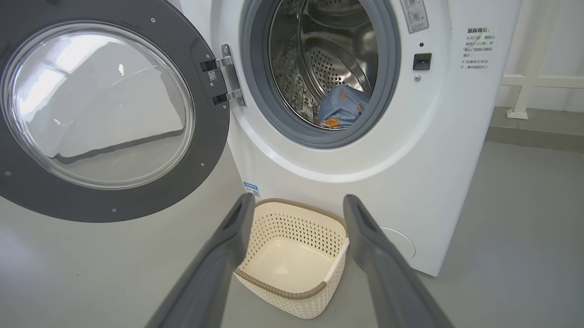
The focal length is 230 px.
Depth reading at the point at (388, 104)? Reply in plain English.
It's 36.0 cm away.
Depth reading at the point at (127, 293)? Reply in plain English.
It's 59.7 cm away.
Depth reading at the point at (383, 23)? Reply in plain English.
It's 30.1 cm away.
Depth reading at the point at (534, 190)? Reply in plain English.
It's 62.7 cm away.
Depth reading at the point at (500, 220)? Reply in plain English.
It's 56.4 cm away.
